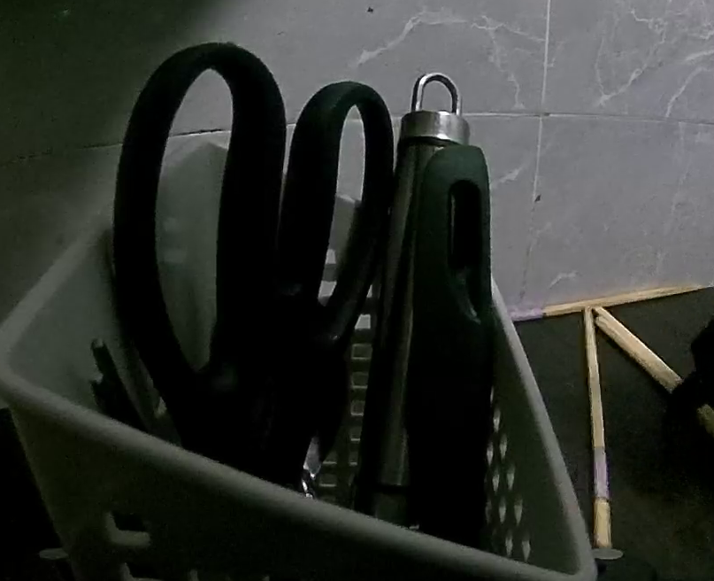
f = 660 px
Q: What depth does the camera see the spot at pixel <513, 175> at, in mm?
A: approx. 385 mm
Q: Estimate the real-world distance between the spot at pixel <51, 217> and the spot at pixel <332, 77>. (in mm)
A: approx. 155 mm
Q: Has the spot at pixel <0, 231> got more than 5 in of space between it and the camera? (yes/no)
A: yes
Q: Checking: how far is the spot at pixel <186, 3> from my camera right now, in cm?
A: approx. 28.1 cm
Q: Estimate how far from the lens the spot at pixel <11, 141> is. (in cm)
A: approx. 27.5 cm
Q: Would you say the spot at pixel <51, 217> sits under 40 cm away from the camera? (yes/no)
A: yes
